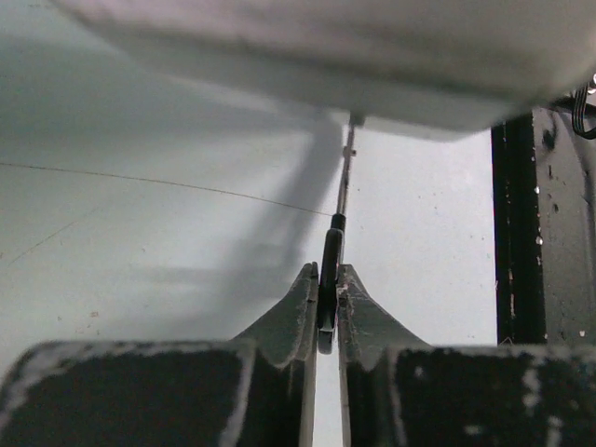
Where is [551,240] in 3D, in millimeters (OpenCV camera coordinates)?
(155, 11, 231)

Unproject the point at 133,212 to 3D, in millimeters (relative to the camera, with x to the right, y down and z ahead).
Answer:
(-66, -4, 167)

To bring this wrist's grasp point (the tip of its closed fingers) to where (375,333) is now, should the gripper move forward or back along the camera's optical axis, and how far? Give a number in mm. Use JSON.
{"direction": "back", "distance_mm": 66}

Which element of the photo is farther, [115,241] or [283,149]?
[283,149]

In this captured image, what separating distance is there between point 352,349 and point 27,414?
52 millimetres

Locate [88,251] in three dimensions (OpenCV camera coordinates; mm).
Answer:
(-79, 11, 160)

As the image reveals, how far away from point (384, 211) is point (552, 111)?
0.503 ft

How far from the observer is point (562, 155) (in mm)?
248

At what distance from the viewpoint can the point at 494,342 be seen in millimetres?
207

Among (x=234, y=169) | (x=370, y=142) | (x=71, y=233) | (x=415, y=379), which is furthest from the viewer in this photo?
(x=370, y=142)

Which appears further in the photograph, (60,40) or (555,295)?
(555,295)

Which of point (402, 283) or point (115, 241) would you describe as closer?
point (115, 241)

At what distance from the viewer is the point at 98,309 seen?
0.514 ft

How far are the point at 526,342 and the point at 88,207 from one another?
0.230 m

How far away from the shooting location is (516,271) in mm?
225

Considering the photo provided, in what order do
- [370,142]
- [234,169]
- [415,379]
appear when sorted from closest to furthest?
1. [415,379]
2. [234,169]
3. [370,142]

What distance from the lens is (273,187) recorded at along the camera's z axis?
187 millimetres

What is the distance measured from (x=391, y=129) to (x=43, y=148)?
15.9cm

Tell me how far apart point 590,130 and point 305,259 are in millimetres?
198

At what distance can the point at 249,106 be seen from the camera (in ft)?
0.627

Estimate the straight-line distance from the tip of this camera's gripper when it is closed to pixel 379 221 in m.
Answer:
0.063

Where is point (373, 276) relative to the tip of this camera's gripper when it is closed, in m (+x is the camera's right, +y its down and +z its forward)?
(0.025, 0.006, 0.045)

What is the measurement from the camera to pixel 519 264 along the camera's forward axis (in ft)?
0.744

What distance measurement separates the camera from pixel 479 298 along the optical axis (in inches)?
8.27

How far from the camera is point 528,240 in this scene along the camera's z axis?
0.756 feet

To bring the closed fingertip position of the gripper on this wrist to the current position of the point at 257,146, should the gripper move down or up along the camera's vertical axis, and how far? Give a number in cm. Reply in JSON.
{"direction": "up", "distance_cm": 5.5}
